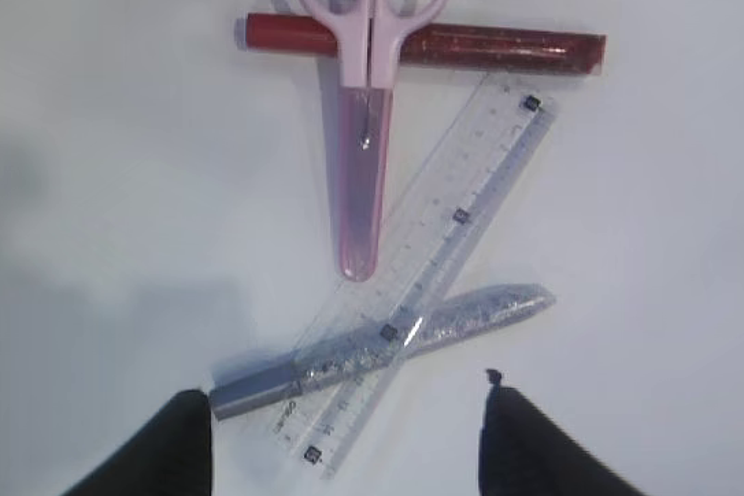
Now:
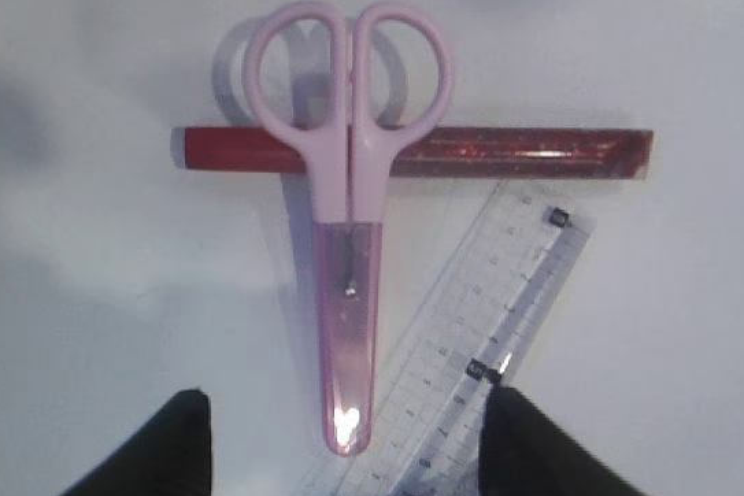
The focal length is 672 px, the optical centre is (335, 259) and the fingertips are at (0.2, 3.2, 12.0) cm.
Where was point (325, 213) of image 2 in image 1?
[349, 79]
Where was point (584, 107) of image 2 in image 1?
[552, 15]
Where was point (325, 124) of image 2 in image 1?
[353, 9]
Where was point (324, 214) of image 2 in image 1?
[348, 80]
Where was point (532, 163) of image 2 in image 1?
[510, 54]
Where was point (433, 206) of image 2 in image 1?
[433, 91]
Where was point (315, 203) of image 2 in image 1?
[342, 70]
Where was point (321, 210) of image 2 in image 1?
[346, 76]
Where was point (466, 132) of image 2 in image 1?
[460, 28]
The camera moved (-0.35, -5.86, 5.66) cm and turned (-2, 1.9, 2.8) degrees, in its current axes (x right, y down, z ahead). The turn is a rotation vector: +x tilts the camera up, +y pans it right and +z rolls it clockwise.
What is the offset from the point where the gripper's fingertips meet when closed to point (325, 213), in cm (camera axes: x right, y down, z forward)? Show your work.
Same point in image 1: (349, 79)
Lens distortion: small
Corrected for the turn = (349, 79) rotated by (2, -1.9, -2.8) degrees = (317, 54)
Parallax in y = 54 − 213 = -159 px
Pixels from centre = 54 − 259 = -205 px
Depth = (focal length × move down − pixels from centre × move ahead) / parallax = (672 × (-5.86) − (-205) × 5.66) / (-159) = (-3937.92 − (-1160.3)) / (-159) = -2777.62 / (-159) = 17.5 cm
Right of the camera = (x − centre x) × depth / focal length = (325 − 335) × 17.5 / 672 = -0.3 cm
Down from the camera = (y − centre y) × depth / focal length = (213 − 259) × 17.5 / 672 = -1.2 cm
Offset = (right, down, depth) − fingertips = (-0.3, -1.2, 17.5) − (0.2, 3.2, 12.0) = (-0.5, -4.4, 5.5) cm
If I closed now, would that point be between the fingertips? no
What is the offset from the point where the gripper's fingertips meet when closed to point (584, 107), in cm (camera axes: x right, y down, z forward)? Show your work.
Same point in image 1: (552, 15)
Lens distortion: small
Corrected for the turn = (552, 15) rotated by (2, -1.9, -2.8) degrees = (518, -19)
Parallax in y = -19 − 107 = -126 px
Pixels from centre = -19 − 259 = -278 px
Depth = (focal length × move down − pixels from centre × move ahead) / parallax = (672 × (-5.86) − (-278) × 5.66) / (-126) = (-3937.92 − (-1573.48)) / (-126) = -2364.44 / (-126) = 18.8 cm
Right of the camera = (x − centre x) × depth / focal length = (584 − 335) × 18.8 / 672 = 7.0 cm
Down from the camera = (y − centre y) × depth / focal length = (107 − 259) × 18.8 / 672 = -4.3 cm
Offset = (right, down, depth) − fingertips = (7.0, -4.3, 18.8) − (0.2, 3.2, 12.0) = (6.8, -7.5, 6.8) cm
If I closed now, would that point be between the fingertips? no
